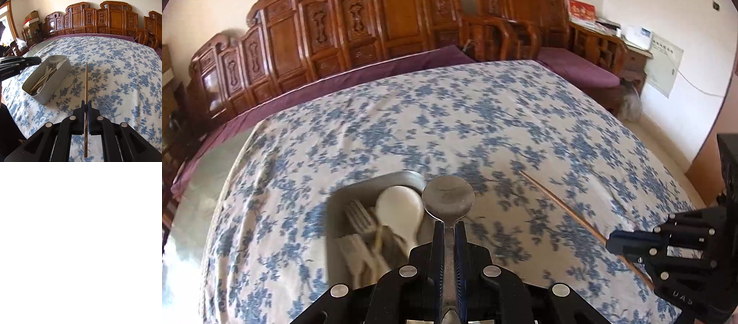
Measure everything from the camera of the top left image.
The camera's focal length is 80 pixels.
How big is the depth gap between pixel (136, 28) and pixel (36, 130) in inches? A rough figure will do.
Answer:
22
What depth would a depth sensor at the camera report for pixel (72, 105) in inches? A rough figure will do.
Answer:
8
Determine whether pixel (70, 24) is located at a distance greater than 88 inches from the camera. (yes/no)
Answer:
no
What's the camera's distance to pixel (106, 101) in inches? A rough figure will do.
Answer:
8
Is distance camera to pixel (96, 20) smaller than 70 inches? (yes/no)
Answer:
yes
does pixel (100, 79) sit further than 6 inches away from the lens
(yes/no)
Answer:
yes
Not the pixel distance, the real one: how far is pixel (72, 105) from pixel (96, 20) in inches? A rough figure will do.
Answer:
53
